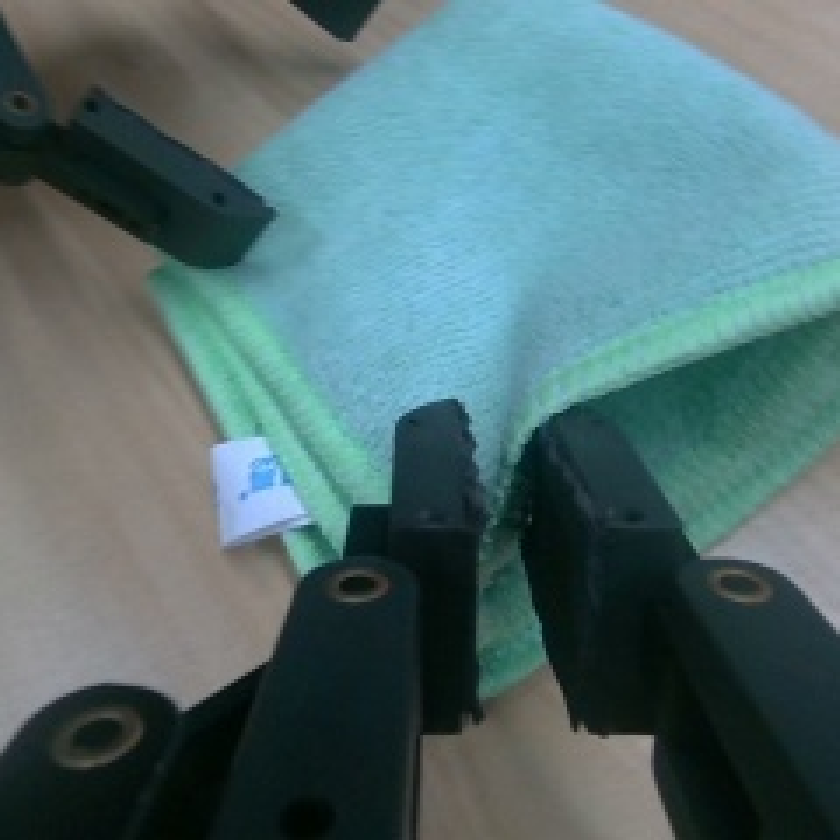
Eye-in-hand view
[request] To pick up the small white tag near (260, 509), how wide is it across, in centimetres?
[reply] 1.3 cm.
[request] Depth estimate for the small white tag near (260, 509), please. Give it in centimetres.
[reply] 12.8 cm.
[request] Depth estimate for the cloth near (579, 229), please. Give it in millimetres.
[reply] 130 mm.
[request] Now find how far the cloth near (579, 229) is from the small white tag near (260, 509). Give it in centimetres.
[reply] 7.2 cm.
